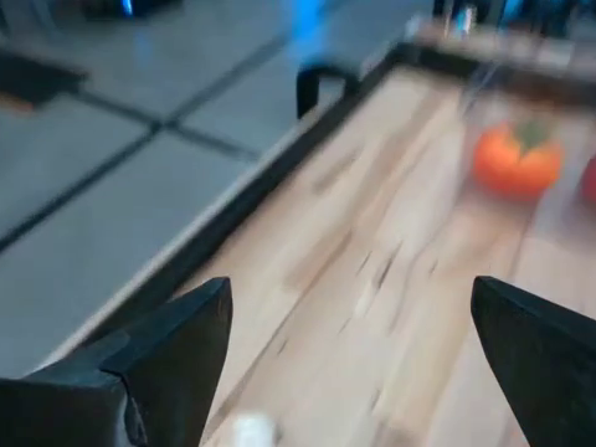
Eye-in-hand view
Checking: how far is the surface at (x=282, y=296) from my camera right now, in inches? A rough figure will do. The depth is 14 inches.
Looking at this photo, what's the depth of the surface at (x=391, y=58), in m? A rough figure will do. 0.60 metres.
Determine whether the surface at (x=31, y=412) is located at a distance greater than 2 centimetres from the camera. yes
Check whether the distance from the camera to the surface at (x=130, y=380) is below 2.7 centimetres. no
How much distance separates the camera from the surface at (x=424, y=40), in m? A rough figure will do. Roughly 0.62 metres from the viewpoint.
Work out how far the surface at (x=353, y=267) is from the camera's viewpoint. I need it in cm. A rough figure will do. 36 centimetres.
